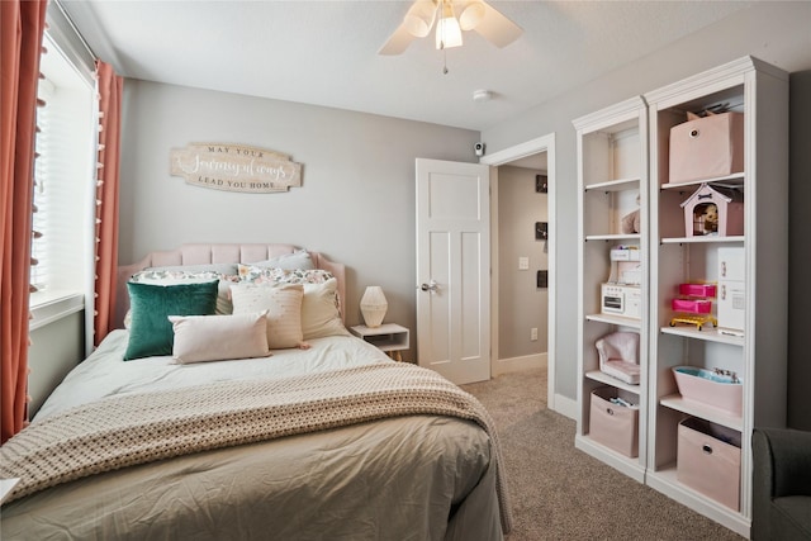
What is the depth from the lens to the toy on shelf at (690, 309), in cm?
203.9
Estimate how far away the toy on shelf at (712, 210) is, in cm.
192.4
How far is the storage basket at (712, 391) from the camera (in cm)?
191.5
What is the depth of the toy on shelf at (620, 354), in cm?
245.7
